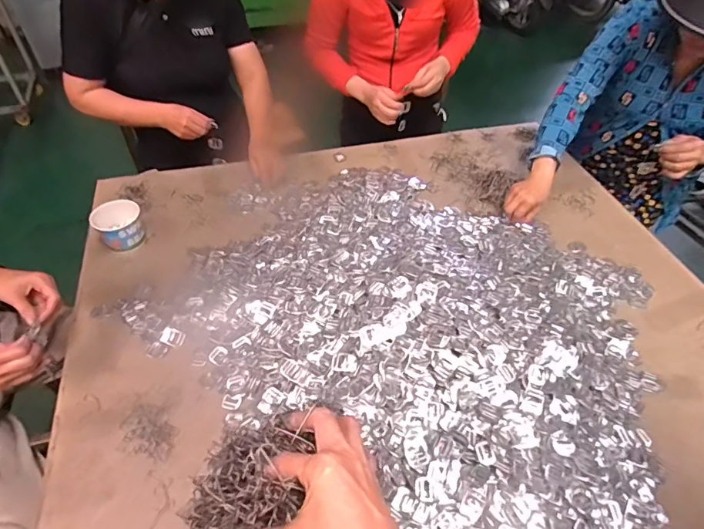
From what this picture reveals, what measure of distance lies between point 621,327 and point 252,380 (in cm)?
66.7

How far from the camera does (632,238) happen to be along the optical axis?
102.7 centimetres

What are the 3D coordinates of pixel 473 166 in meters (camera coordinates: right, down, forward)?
(0.321, -0.258, 1.223)

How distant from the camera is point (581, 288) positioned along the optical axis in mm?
898

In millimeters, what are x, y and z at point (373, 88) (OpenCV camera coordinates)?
(57, -461, 1209)

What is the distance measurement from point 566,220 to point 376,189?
45.3 cm

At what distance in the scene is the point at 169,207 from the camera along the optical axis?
1.094 m

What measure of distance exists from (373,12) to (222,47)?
0.403 m

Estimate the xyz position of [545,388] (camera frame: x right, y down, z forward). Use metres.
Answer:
(0.290, 0.185, 0.691)

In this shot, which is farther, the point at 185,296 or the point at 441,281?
the point at 185,296

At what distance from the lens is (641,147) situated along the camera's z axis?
1.195m

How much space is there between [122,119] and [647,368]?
48.83 inches

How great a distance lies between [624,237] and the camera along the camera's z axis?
3.384ft

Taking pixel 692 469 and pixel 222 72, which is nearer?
pixel 692 469

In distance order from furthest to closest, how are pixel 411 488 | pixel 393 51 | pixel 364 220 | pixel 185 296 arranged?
1. pixel 393 51
2. pixel 364 220
3. pixel 185 296
4. pixel 411 488

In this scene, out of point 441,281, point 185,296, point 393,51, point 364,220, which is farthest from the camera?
point 393,51

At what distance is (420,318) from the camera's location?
28.68 inches

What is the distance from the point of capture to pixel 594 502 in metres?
0.634

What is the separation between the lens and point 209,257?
0.943 metres

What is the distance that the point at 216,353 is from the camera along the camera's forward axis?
0.797m

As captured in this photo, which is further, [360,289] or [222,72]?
[222,72]

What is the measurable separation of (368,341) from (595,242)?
0.624 m

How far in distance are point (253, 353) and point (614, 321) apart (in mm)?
660
